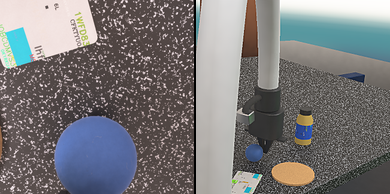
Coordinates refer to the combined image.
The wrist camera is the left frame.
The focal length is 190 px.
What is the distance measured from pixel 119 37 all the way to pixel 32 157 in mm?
86

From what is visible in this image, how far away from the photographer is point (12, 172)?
11.6cm

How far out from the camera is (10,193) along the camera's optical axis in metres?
0.119

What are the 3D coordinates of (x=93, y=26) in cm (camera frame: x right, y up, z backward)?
(-0.2, 3.8, -10.3)

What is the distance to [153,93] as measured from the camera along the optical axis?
0.368 ft

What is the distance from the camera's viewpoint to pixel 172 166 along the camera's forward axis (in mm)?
121

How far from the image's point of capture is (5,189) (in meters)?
0.118

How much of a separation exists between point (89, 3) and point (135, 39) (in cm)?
3.1

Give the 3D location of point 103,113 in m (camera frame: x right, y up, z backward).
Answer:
(0.004, -0.009, -0.113)

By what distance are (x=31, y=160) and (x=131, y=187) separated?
0.210ft

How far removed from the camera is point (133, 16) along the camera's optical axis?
0.104m

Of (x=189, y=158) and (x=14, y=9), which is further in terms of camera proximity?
(x=189, y=158)

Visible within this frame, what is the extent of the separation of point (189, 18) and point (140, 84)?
0.140 feet

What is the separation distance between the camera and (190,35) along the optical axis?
0.108 metres

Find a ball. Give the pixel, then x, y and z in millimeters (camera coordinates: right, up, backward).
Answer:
(95, 157), at (-1, -24, -76)

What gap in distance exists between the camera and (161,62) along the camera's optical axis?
109 mm
